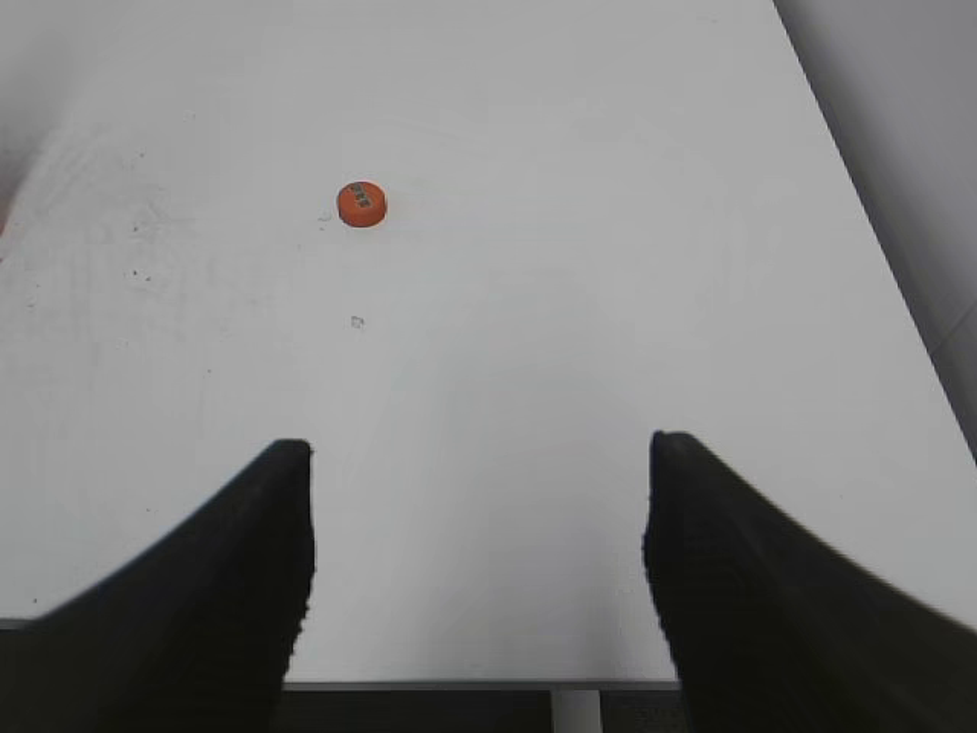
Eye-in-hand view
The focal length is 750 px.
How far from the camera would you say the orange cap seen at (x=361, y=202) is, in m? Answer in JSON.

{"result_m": 0.447}

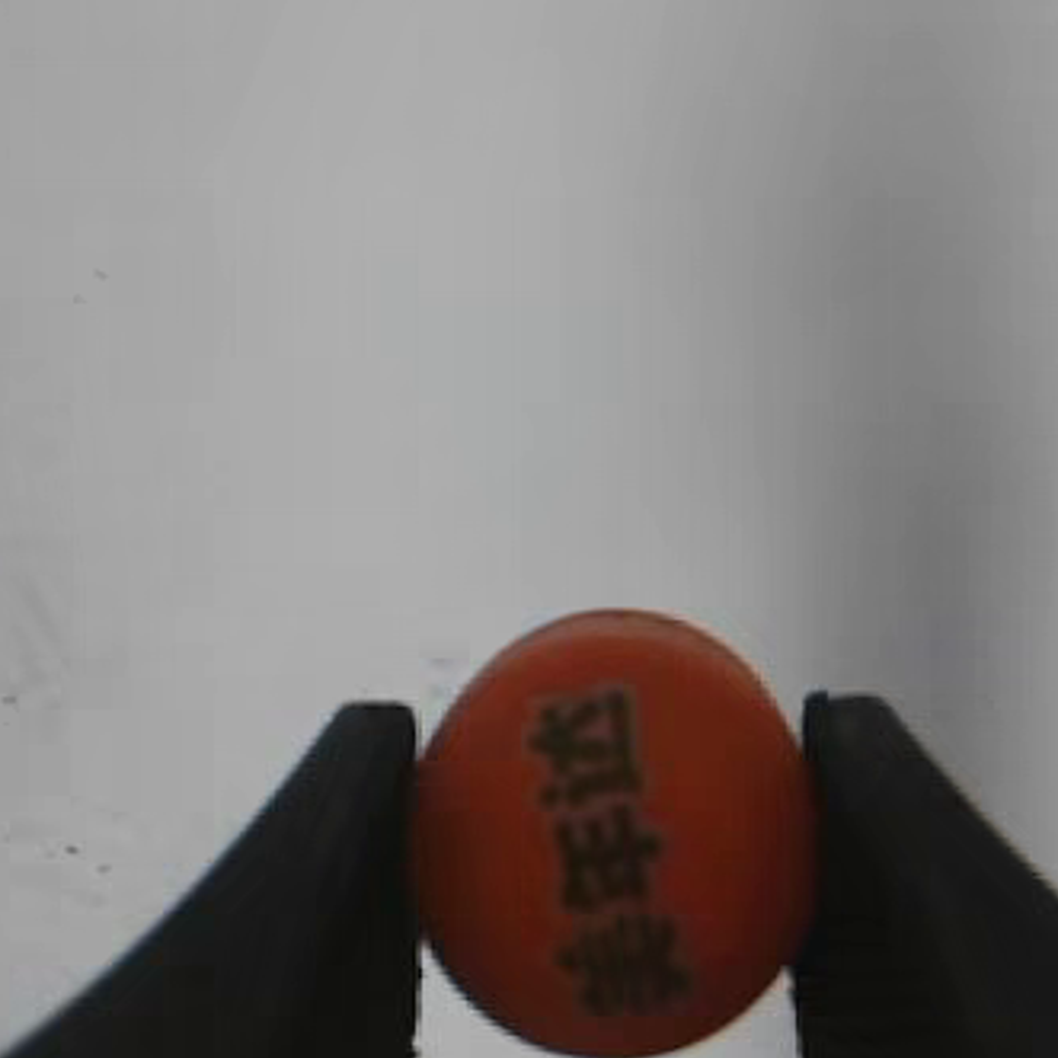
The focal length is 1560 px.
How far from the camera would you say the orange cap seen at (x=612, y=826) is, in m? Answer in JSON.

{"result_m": 0.101}

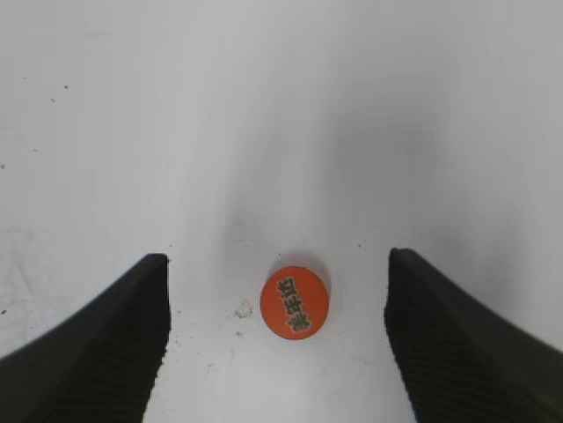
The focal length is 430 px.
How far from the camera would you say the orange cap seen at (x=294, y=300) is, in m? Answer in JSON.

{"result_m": 0.169}

